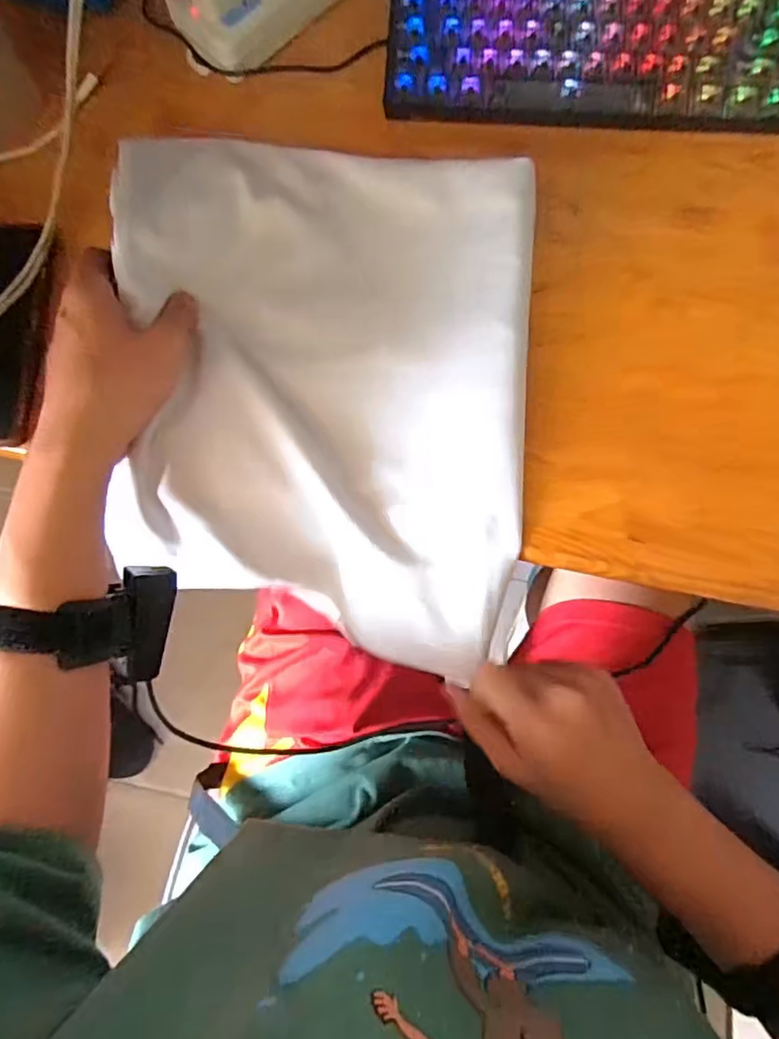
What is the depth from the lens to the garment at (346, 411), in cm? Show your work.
Edge pixels: (449, 160), (452, 683)
Physical size across the view ~ 35.1 cm
Size in the image = sqrt((452 - 449)**2 + (683 - 160)**2) = 523 px
Focal length ~ 590 px
Distance = focal length * physical size / size in the image = 590 * 35.1 / 523 = 39.6 cm
